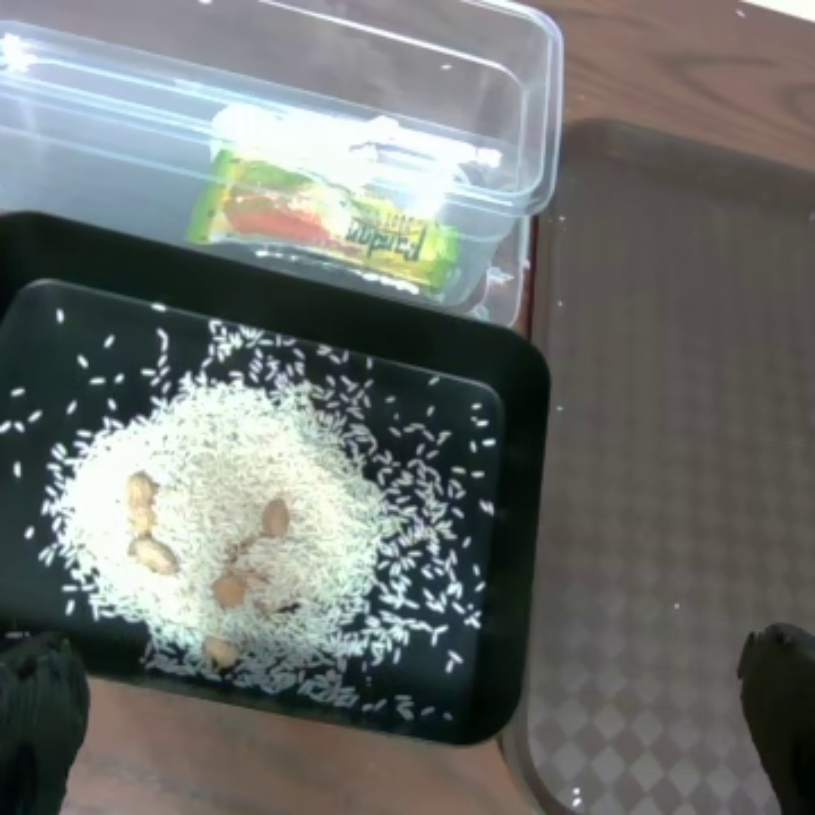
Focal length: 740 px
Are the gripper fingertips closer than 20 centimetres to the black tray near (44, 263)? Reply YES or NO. NO.
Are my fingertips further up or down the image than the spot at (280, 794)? Up.
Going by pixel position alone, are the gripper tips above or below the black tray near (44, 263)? Below.
